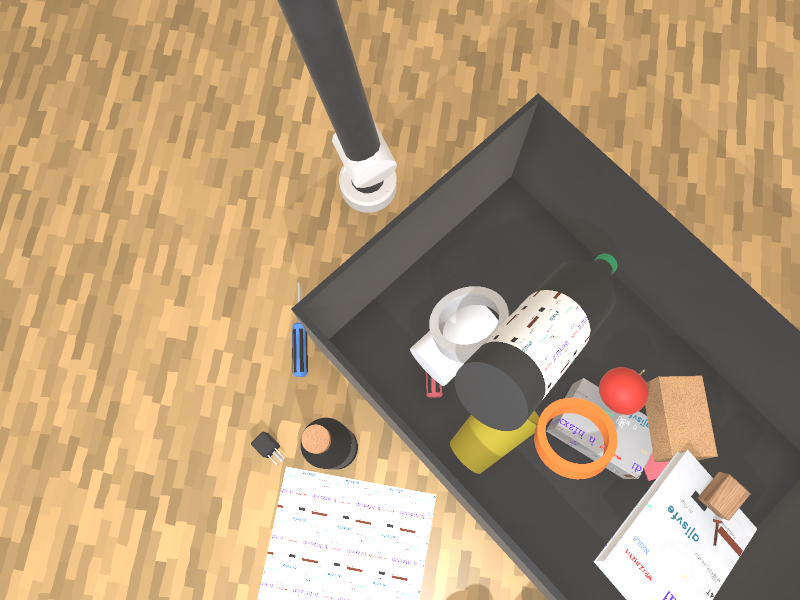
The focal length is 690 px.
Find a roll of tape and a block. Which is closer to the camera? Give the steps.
Roll of tape: pixel (456, 304), depth: about 87.4 cm
Block: pixel (724, 495), depth: about 77.2 cm
Comparison: 77.2 < 87.4
Closer to the camera: block
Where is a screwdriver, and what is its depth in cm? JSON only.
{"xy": [299, 346], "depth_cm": 96.8}
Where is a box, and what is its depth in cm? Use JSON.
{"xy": [592, 437], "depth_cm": 88.7}
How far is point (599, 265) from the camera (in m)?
0.862
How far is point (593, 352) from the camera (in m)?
0.981
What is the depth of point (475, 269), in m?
1.012
